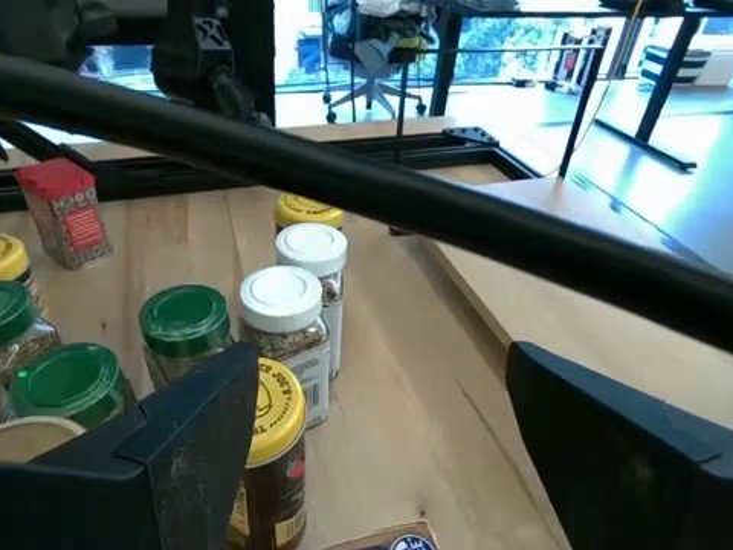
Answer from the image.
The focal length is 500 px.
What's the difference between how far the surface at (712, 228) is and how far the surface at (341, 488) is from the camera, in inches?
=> about 78 in
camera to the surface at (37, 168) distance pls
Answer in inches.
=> about 16 in
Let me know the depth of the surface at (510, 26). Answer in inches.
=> about 127 in
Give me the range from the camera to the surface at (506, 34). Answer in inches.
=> about 128 in
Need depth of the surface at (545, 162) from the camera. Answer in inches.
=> about 26 in
